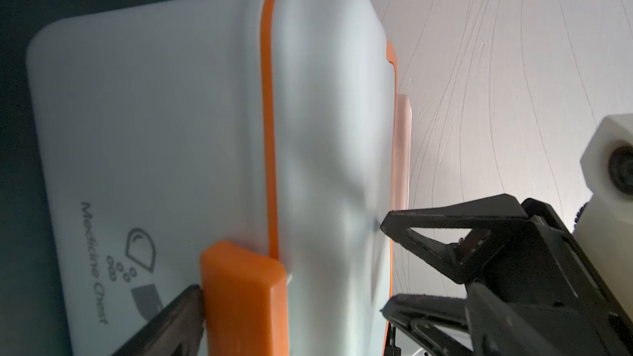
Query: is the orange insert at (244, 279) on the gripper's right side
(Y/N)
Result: N.
